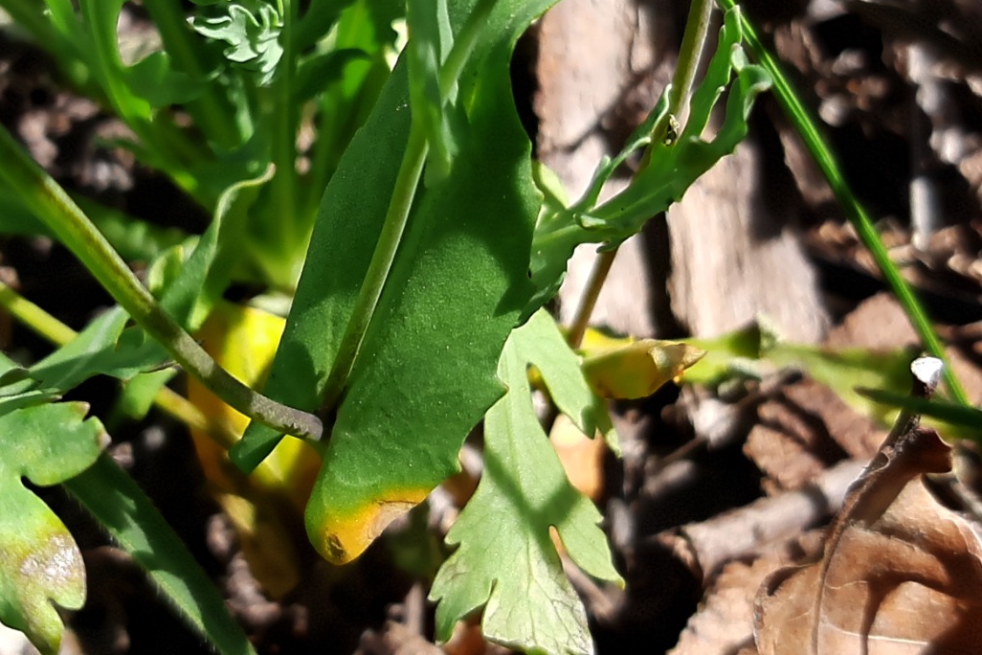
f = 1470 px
The camera sees the dry stick at (760, 522) at a depth of 22.2 cm.
From the lens, the lobed leaf at (443, 292) is about 17.3 cm away.
Checking the point at (373, 192) against the green stem at (285, 128), the farther from the camera turns out to be the green stem at (285, 128).
Weighing the point at (593, 58) against the point at (190, 515) for camera distance, the nearer is the point at (190, 515).
Relative to the camera, the point at (222, 510) sits at a depth of 21.8 cm.
The estimated distance from the green stem at (285, 128) to the dry stick at (760, 522) is 9.3 cm.
